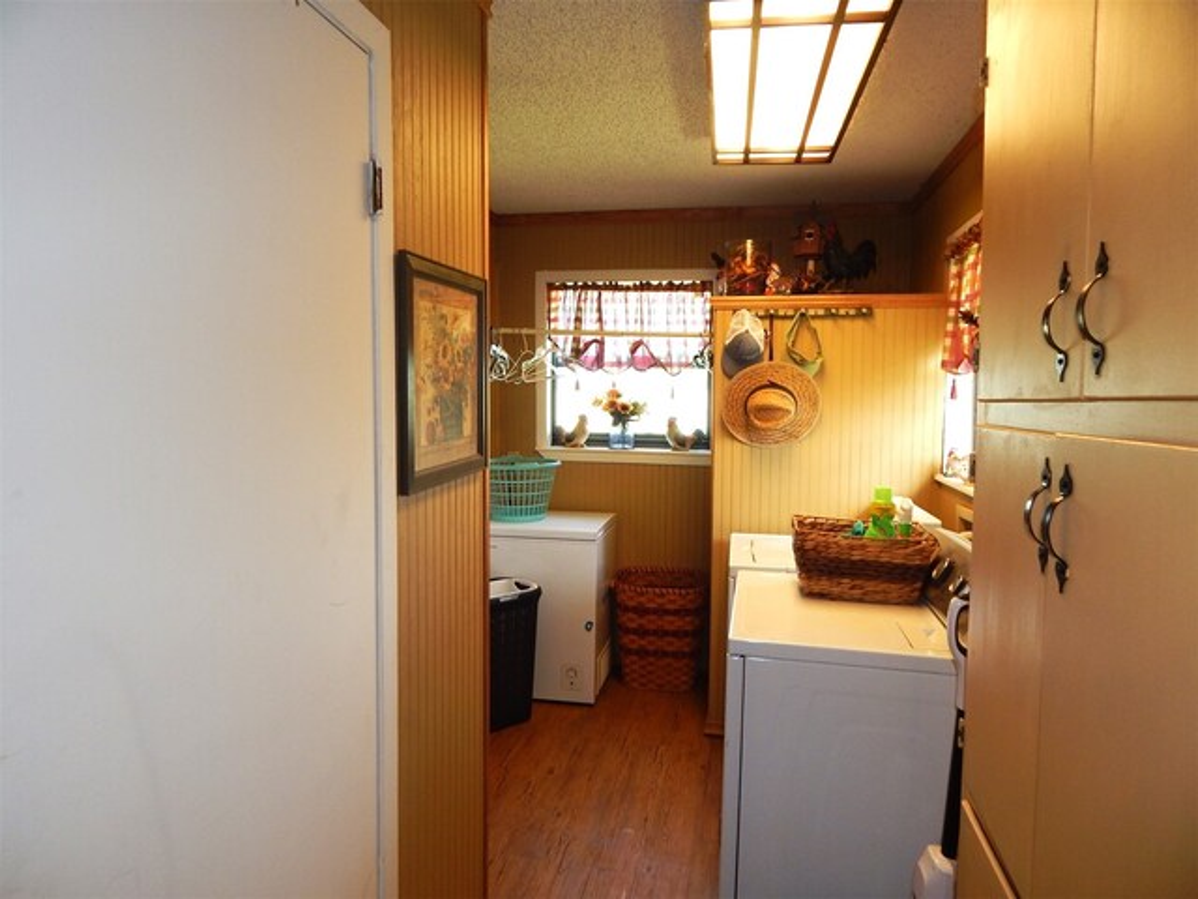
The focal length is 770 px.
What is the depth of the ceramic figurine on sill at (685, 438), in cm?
400.0
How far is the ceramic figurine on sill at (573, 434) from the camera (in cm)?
412.5
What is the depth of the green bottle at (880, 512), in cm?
254.6
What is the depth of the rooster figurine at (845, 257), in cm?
332.6
